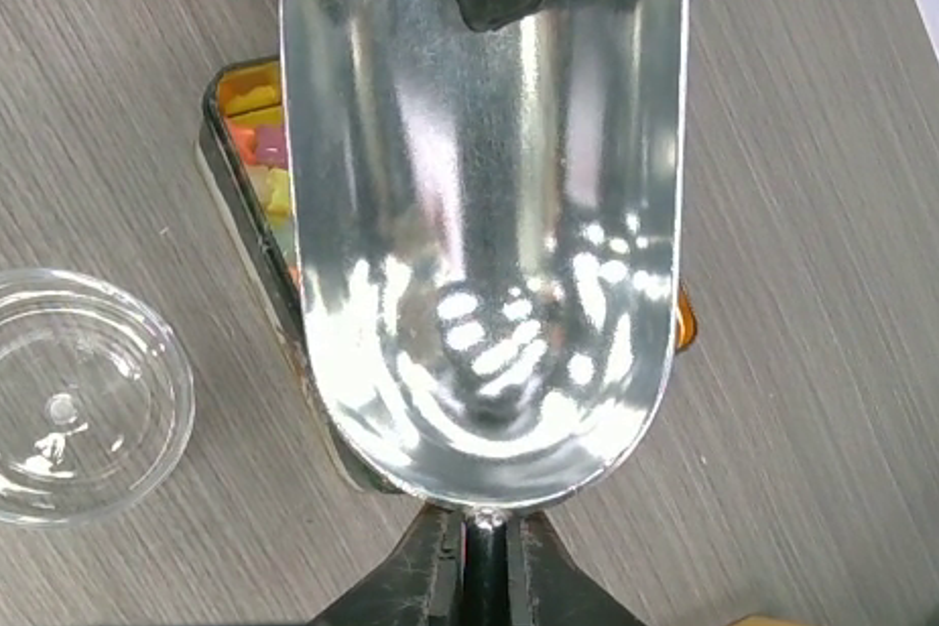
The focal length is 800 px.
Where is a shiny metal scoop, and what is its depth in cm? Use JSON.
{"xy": [488, 175], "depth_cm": 11.8}
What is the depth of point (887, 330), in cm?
50.7
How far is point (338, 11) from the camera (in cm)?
11.1
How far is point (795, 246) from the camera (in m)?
0.48
